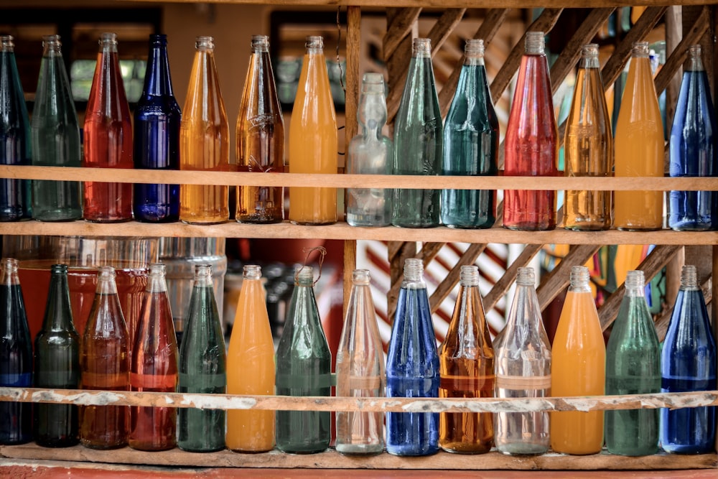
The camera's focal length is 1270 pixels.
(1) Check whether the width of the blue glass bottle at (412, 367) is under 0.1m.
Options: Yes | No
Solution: Yes
